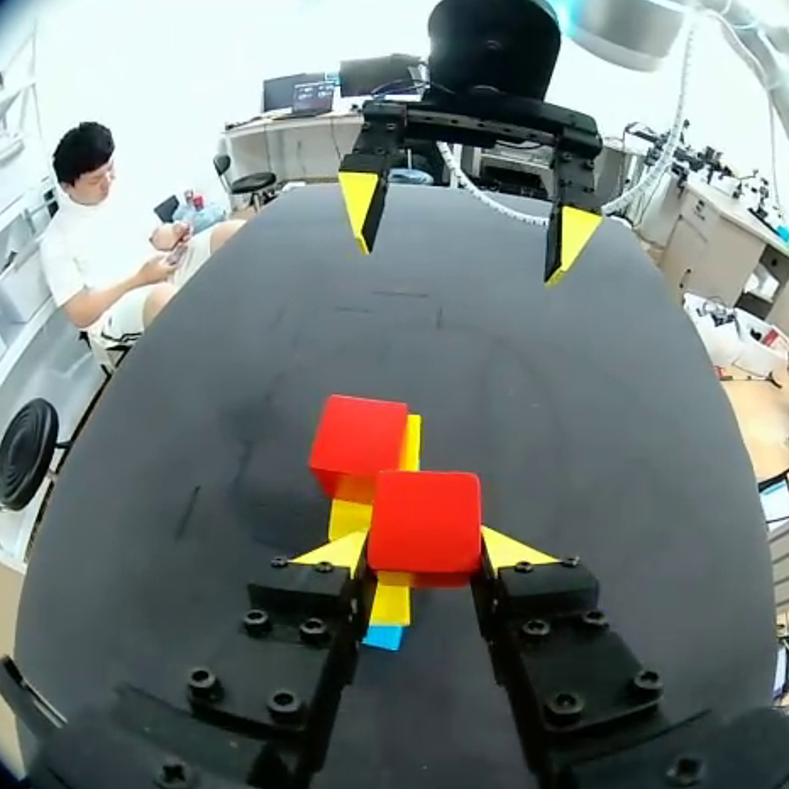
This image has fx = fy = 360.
Question: Judging by the image, how wide do you think the red cube at (363, 430) is?
[A] 7 cm
[B] 4 cm
[C] 3 cm
Answer: C

